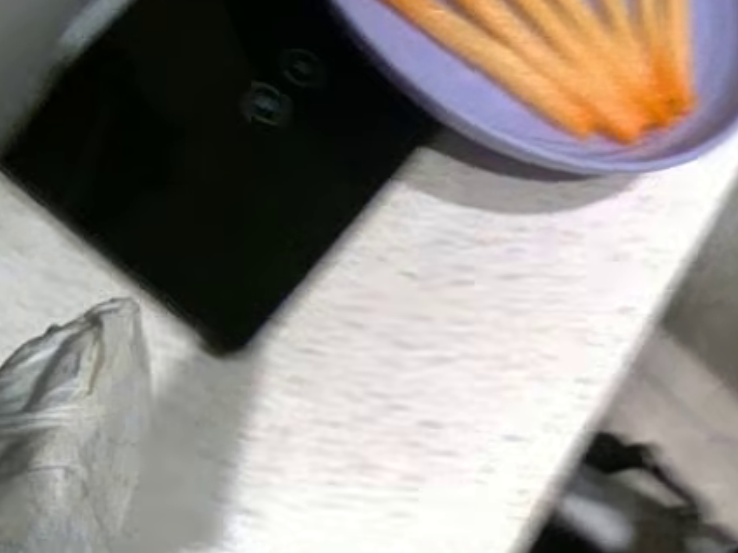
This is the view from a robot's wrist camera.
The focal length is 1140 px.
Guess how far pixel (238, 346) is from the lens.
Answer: 327 mm
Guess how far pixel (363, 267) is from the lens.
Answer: 358 mm
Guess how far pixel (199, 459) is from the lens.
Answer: 313 mm
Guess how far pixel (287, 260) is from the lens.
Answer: 342 mm
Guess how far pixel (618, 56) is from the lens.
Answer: 396 mm
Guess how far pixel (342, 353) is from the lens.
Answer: 345 mm
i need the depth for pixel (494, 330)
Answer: 372 mm
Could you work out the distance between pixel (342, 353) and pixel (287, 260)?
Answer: 32 mm
